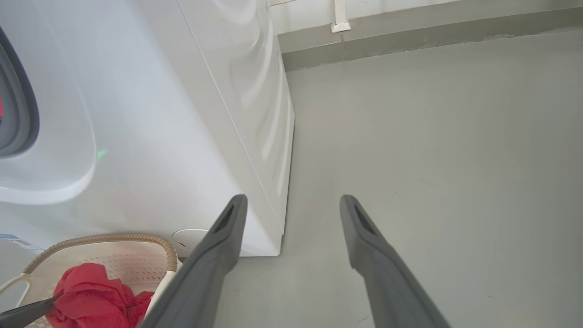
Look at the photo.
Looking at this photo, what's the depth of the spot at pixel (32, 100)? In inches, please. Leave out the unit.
8.5
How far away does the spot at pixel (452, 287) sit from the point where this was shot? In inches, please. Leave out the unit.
13.1
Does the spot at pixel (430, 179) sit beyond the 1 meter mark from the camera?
no
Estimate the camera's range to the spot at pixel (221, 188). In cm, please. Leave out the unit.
26.6
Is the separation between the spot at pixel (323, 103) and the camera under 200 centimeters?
yes
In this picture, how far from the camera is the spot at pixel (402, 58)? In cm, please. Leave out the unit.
86.9
